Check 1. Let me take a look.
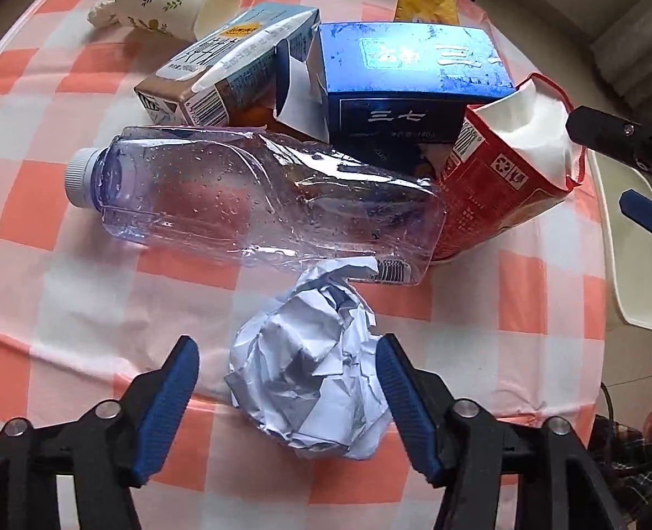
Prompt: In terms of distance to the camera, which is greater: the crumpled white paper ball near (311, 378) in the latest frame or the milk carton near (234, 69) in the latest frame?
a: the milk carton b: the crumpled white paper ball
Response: a

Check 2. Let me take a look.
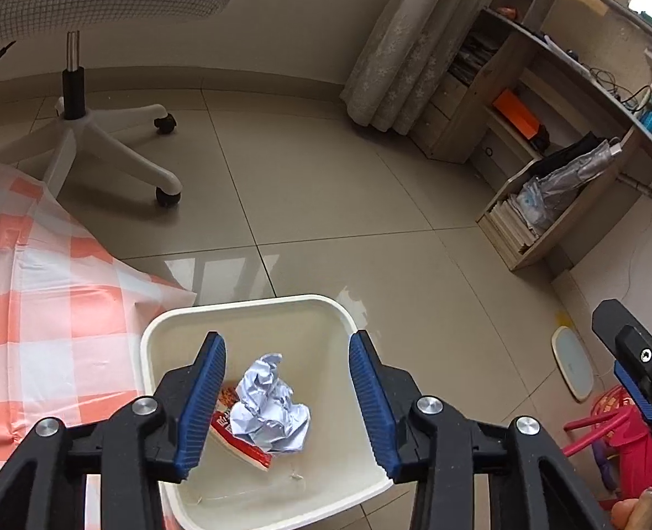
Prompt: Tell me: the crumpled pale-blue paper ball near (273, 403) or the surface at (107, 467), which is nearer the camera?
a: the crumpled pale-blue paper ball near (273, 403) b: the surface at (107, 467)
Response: b

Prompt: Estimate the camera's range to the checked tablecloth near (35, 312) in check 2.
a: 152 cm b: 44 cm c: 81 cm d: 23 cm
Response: d

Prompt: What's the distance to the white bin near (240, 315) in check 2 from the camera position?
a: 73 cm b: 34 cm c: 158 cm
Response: b

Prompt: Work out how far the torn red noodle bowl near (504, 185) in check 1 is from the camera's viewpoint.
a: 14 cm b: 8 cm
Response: a

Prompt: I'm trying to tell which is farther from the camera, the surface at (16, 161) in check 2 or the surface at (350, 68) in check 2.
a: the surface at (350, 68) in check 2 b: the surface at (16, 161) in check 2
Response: a

